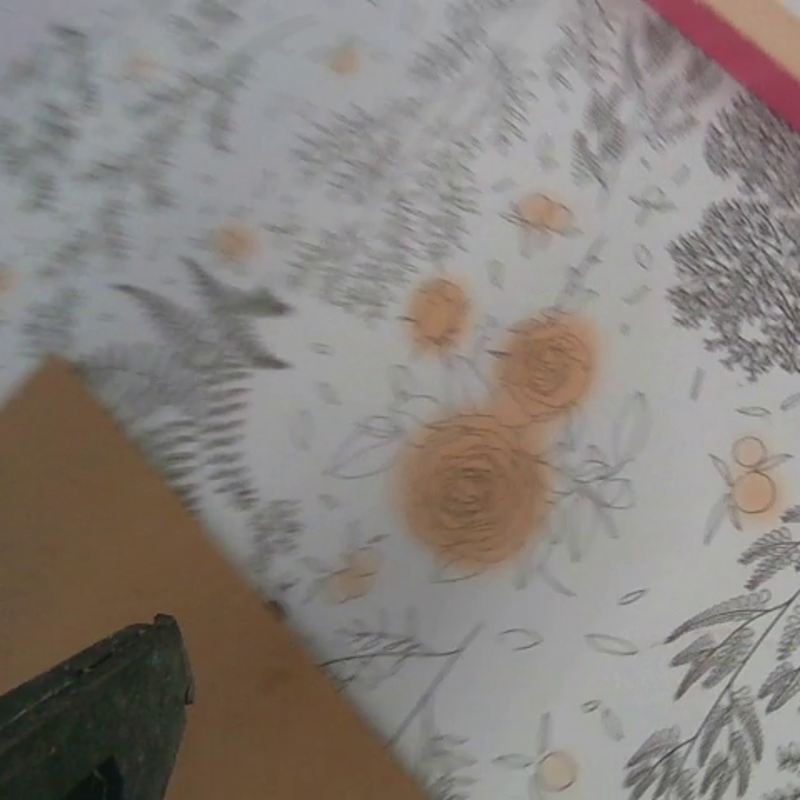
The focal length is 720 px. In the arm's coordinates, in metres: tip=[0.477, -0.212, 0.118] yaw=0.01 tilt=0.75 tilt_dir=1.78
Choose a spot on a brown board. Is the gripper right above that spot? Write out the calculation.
Brown board: at (44, 549)
Spot straight below the gripper: (593, 638)
Error right in the image ≈ -0.175 m
Error up in the image ≈ 0.028 m
Image right, in the arm's axes = (cos(yaw), sin(yaw)) = (cos(0.01), sin(0.01)) = (1.000, 0.010)
Image up, in the arm's axes = (-sin(yaw), cos(yaw)) = (-0.010, 1.000)
Move = error right × image right + error up × image up = -0.175 × (1.000, 0.010) + 0.028 × (-0.010, 1.000) = (-0.175, 0.026) m
New position = tip + move = (0.477, -0.212) + (-0.175, 0.026) = (0.302, -0.186) m
Distance to move = √((-0.175)² + 0.026²) = 0.177 m
Lined up (within 0.02 m)? 0.177 ≥ 0.02, so no
